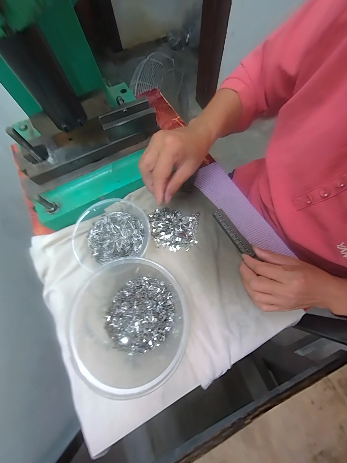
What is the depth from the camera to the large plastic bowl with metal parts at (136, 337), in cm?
22.4
